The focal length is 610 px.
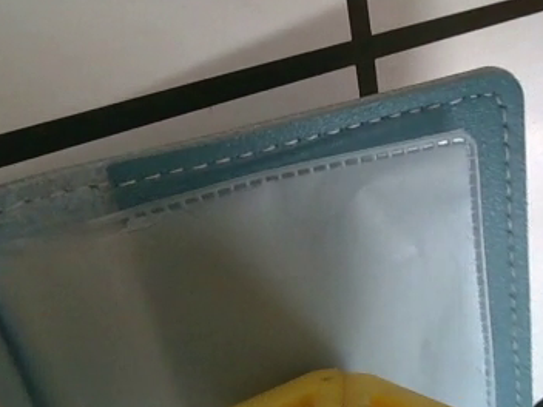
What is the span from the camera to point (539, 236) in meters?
0.133

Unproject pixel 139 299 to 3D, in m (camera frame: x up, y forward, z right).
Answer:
(-0.014, 0.095, -0.020)

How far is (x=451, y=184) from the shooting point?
10.8 cm

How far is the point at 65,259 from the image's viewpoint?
9.0cm

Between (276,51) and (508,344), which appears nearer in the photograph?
(276,51)

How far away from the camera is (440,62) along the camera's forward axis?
10.6 cm

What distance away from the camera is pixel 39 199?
87mm

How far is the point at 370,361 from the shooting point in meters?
0.113

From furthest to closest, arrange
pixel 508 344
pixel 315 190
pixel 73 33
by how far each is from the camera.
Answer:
1. pixel 508 344
2. pixel 315 190
3. pixel 73 33

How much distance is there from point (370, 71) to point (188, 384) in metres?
0.059

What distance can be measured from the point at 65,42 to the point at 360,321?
0.067m

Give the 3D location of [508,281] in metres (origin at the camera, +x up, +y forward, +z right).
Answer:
(-0.016, 0.118, 0.047)

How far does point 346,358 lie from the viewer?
0.111 metres

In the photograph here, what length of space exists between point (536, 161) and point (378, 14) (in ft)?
0.175

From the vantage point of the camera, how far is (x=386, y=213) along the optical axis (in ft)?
0.345

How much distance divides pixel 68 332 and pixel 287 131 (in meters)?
0.044

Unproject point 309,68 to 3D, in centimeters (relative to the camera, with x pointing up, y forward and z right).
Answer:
(2.1, 9.4, 0.6)

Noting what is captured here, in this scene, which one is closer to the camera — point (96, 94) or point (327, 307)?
point (96, 94)

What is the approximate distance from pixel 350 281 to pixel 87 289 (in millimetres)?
43

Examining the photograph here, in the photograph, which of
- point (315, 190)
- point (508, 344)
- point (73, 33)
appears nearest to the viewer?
point (73, 33)

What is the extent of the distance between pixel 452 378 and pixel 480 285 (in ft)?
0.065

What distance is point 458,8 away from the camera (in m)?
0.105

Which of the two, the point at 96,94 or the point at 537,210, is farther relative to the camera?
the point at 537,210
